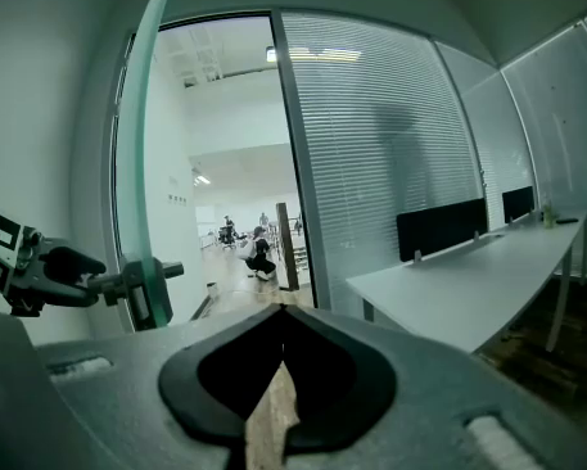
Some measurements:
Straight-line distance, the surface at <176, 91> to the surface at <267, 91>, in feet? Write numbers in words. four feet
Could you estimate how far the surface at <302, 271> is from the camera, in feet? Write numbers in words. ten feet
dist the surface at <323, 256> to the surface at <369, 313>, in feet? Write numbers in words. one foot
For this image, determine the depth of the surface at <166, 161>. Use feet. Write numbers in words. six feet
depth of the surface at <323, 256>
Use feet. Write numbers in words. three feet
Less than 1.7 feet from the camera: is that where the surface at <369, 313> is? no
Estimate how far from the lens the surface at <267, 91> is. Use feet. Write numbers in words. eight feet
